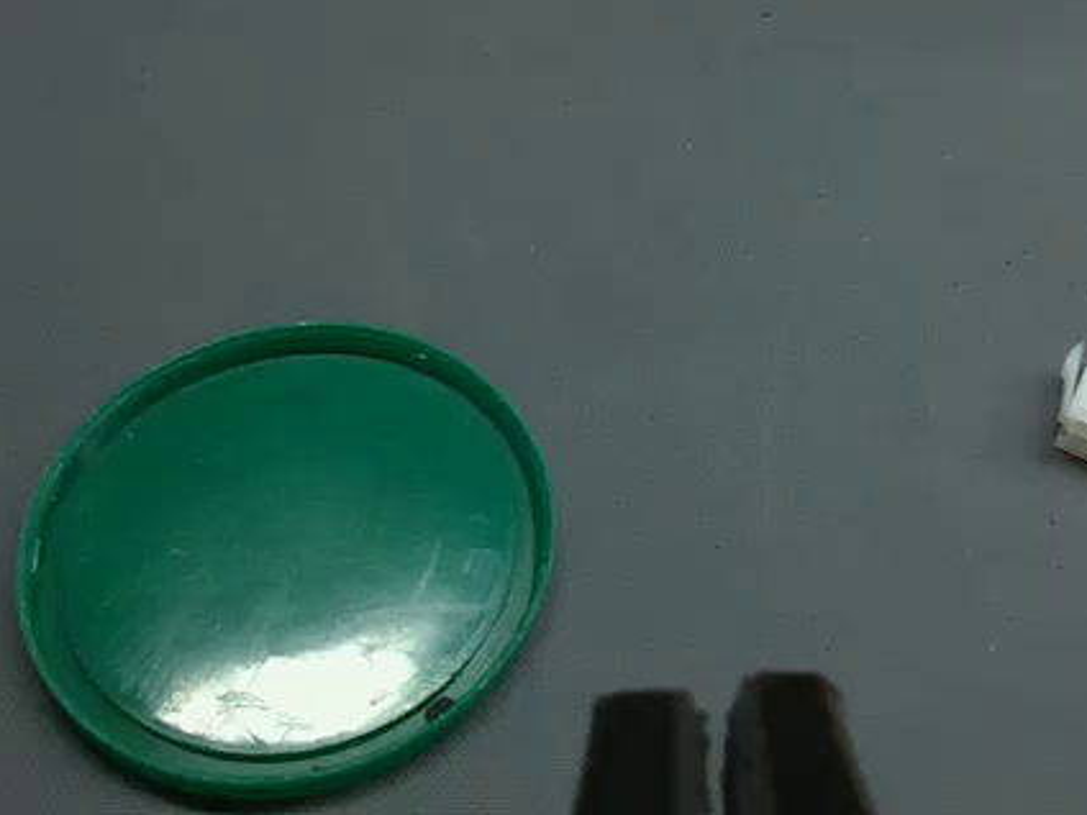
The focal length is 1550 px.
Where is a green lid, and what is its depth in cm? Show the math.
Location: (285, 559)
Edges: (19, 561), (549, 561)
Span in pixels = 549 - 19 = 530 px
Real span ~ 8.7 cm
Depth = focal length * real span / span in pixels = 1550 * 8.7 / 530 = 25.4 cm
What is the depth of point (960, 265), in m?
0.329
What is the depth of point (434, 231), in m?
0.326
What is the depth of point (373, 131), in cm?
34.6
